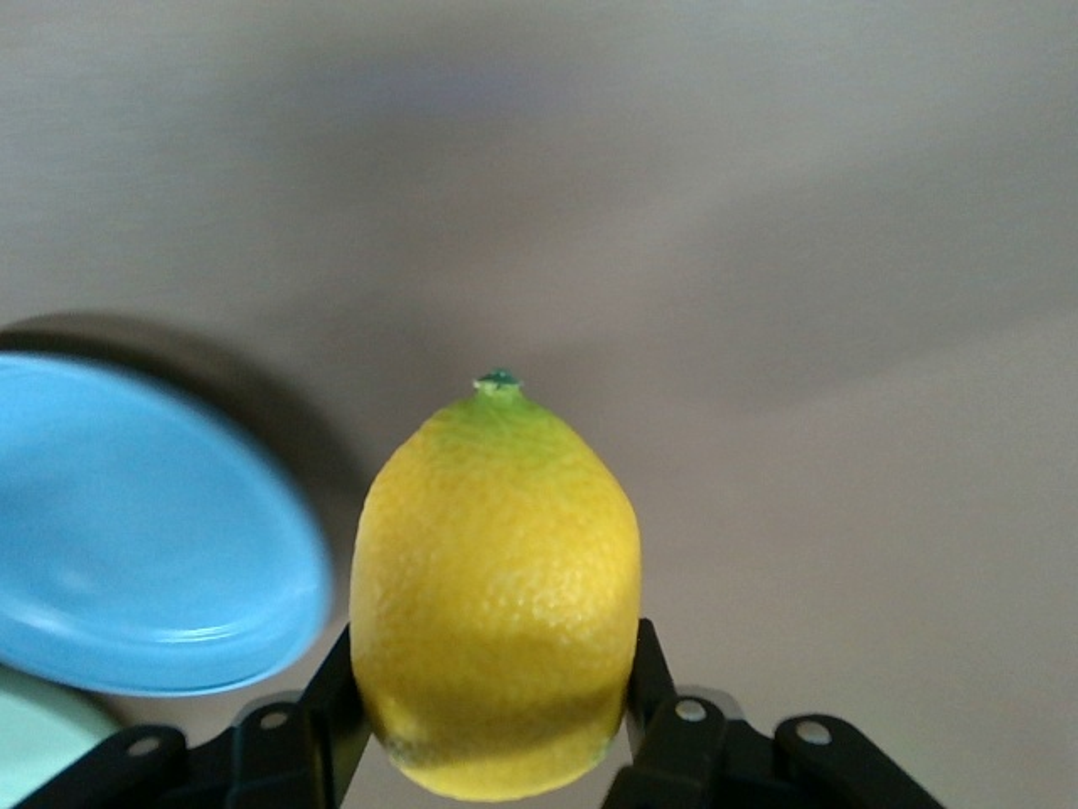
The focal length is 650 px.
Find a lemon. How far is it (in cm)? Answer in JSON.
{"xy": [496, 605], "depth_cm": 12.1}
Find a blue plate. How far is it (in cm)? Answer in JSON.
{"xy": [165, 565], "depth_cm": 31.4}
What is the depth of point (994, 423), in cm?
27.0
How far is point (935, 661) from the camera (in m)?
0.355
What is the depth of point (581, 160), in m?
0.219
